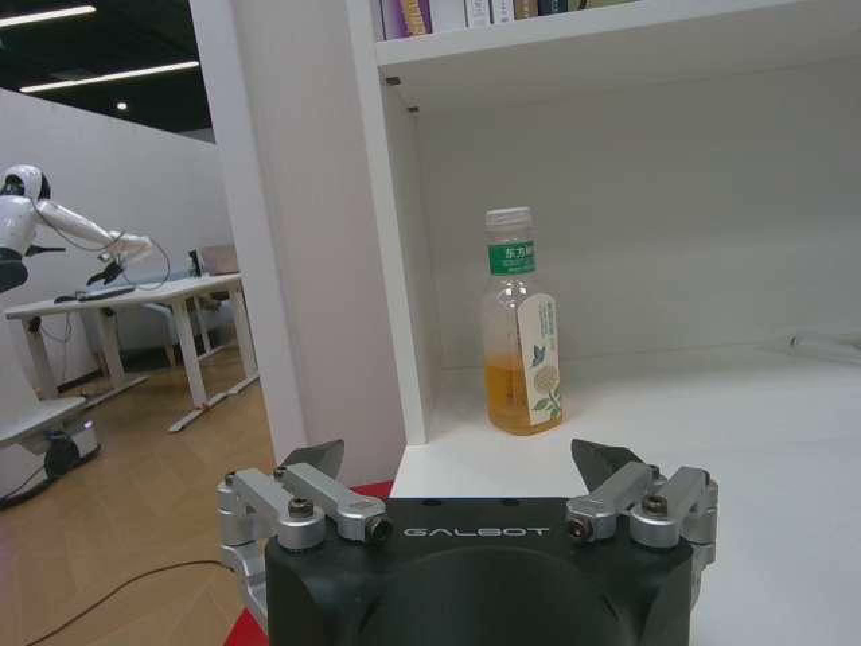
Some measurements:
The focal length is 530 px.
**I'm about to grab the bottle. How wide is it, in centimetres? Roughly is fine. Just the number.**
7

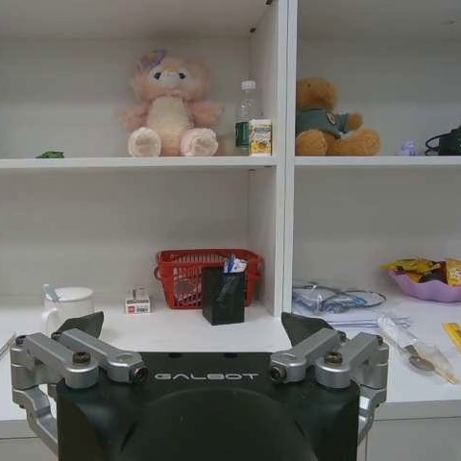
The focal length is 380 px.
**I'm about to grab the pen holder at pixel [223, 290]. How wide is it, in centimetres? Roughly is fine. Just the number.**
9

